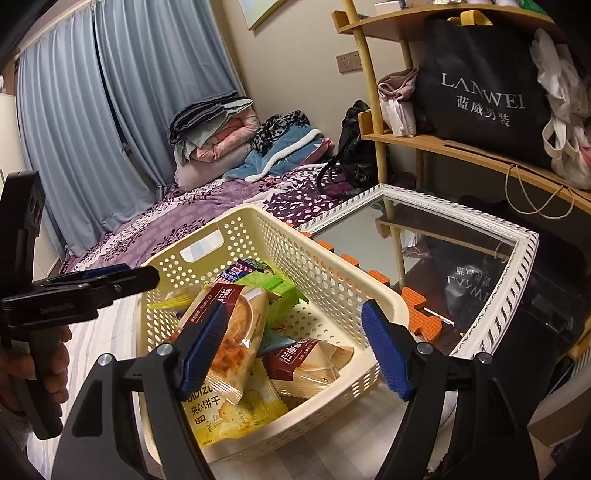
The yellow sandwich-biscuit packet located at <229, 414> or the brown-and-white pastry packet located at <236, 332>: which one is nearer the camera? Reply in plain English. -> Closer: the yellow sandwich-biscuit packet
The point at <236, 72> or the cream perforated basket located at <332, 281>: which one is nearer the camera? Reply in plain English. -> Closer: the cream perforated basket located at <332, 281>
The point at <166, 170> or the point at <182, 232>: which one is nearer the camera? Reply in plain English. -> Closer: the point at <182, 232>
The point at <290, 136> or the wooden shelf located at <465, 151>: which one is nearer the camera? Reply in plain English. -> Closer: the wooden shelf located at <465, 151>
